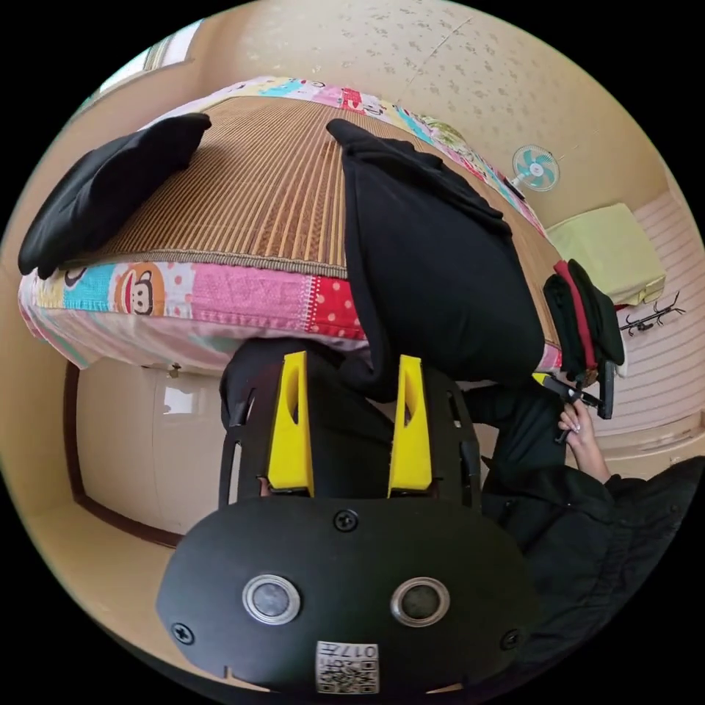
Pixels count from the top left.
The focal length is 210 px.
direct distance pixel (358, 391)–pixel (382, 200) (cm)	30.0
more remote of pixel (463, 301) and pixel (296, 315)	pixel (463, 301)
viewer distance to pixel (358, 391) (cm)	23.7
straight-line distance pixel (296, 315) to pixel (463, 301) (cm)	24.7
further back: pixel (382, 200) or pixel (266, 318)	pixel (382, 200)
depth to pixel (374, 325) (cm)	20.8
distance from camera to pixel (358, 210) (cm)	24.7
